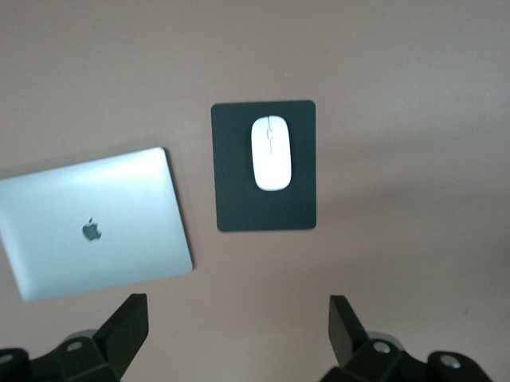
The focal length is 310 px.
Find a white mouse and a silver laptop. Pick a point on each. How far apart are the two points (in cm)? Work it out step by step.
White mouse: at (269, 130), depth ≈ 46.9 cm
Silver laptop: at (96, 224), depth ≈ 51.1 cm
Difference in the image plane ≈ 32.1 cm
Depth difference = 51.1 - 46.9 = 4.2 cm
Total distance = sqrt(difference in the image plane^2 + depth difference^2) = sqrt(32.1^2 + 4.2^2) = 32.4 cm
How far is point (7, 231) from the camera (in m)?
0.516
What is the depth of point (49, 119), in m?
0.492
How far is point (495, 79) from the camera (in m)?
0.476
